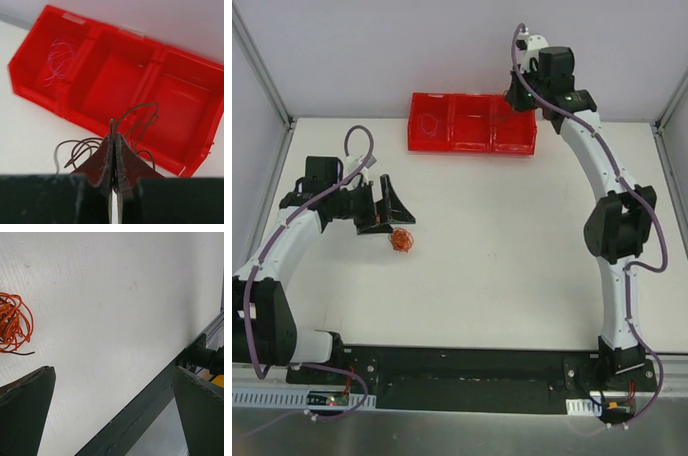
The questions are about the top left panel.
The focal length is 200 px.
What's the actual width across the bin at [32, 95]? Measured across, the bin at [32, 95] comes to 18.0 centimeters.
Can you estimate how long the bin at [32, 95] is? A ruler laid along the bin at [32, 95] would read about 35.7 centimeters.
